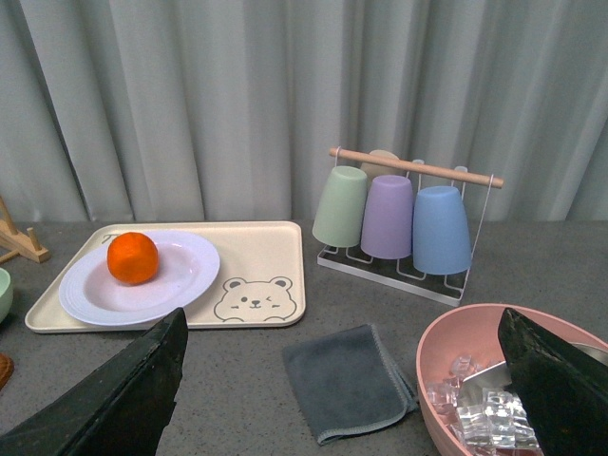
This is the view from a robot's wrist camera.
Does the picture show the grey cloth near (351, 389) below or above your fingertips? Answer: Below
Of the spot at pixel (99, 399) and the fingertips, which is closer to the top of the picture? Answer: The fingertips
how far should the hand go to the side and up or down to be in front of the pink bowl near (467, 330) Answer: Right: 0.167 m, down: 0.225 m
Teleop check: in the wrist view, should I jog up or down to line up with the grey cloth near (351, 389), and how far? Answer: Down: 0.289 m
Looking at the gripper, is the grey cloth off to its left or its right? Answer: Right
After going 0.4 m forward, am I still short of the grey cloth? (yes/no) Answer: No
